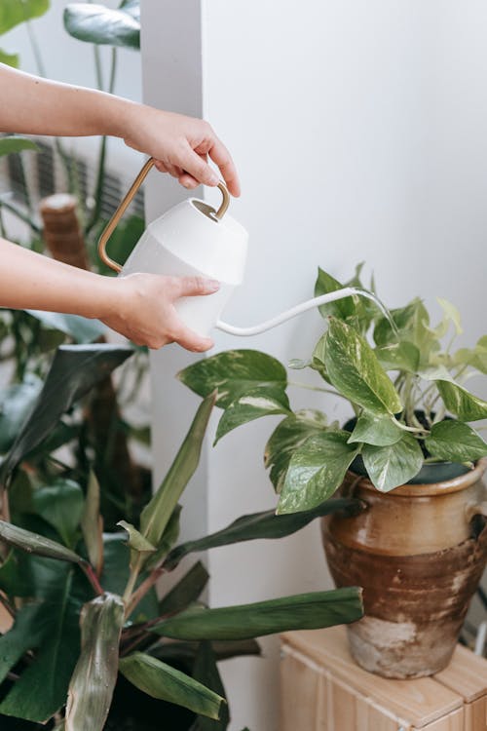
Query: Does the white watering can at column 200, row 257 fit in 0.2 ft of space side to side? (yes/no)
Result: No
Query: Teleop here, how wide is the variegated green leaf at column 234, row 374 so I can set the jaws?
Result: About 0.2 ft
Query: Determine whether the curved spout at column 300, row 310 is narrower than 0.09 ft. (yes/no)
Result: Yes
